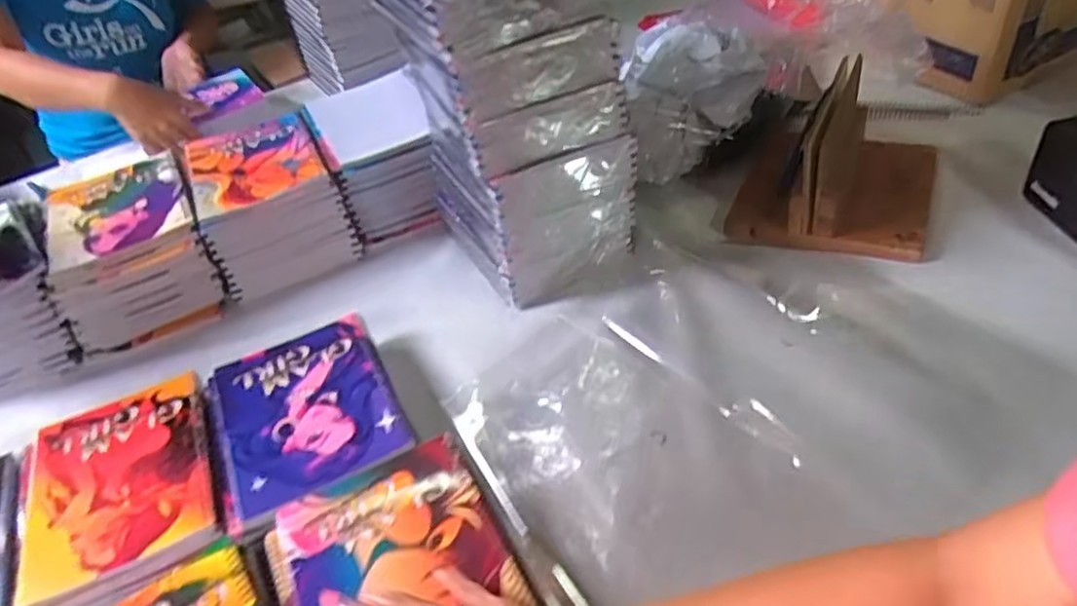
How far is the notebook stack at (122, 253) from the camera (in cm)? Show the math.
Edge pixels: (86, 159), (155, 340)
Actual span ≈ 22.8 cm
Apparent span = √((155 - 86)² + (340 - 159)²) = 194 px
Focal length ≈ 700 px
Distance = focal length × actual span / apparent span = 700 × 22.8 / 194 = 82.3 cm
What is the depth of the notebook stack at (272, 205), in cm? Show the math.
Edge pixels: (230, 130), (294, 285)
Actual span ≈ 20.3 cm
Apparent span = √((294 - 230)² + (285 - 130)²) = 168 px
Distance = focal length × actual span / apparent span = 700 × 20.3 / 168 = 84.6 cm
